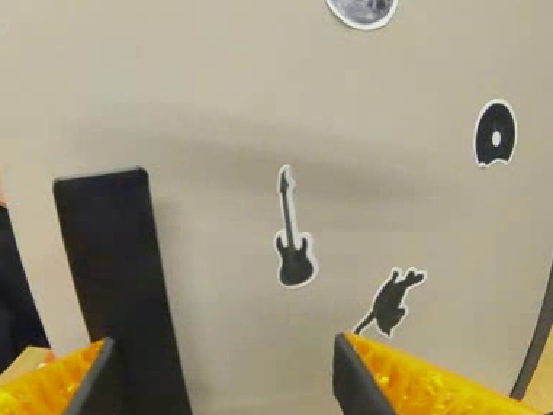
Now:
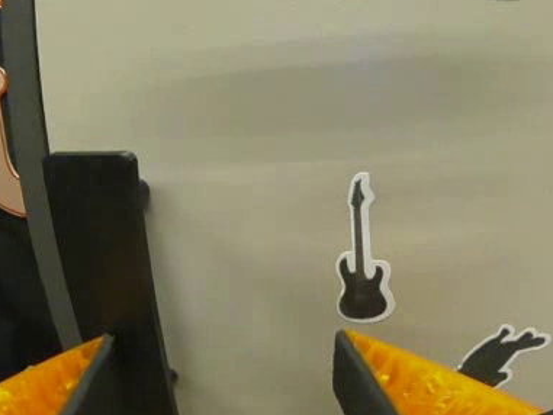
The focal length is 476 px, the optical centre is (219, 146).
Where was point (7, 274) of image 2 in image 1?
[6, 267]
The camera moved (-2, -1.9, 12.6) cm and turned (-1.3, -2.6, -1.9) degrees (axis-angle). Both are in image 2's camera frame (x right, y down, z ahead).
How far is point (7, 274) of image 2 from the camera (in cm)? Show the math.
Same point in image 1: (6, 267)
Lens distortion: too large to triangulate
Depth by eye ≈ 78.9 cm
